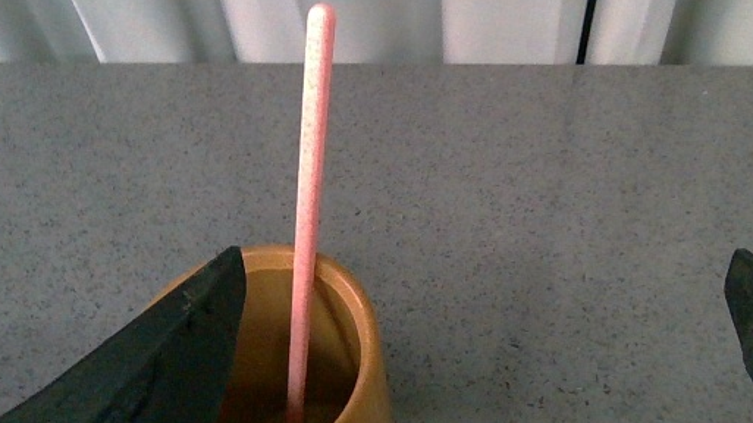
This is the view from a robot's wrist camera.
<question>What is the separation between the fingertips and the chopstick?</question>
<answer>10.7 centimetres.</answer>
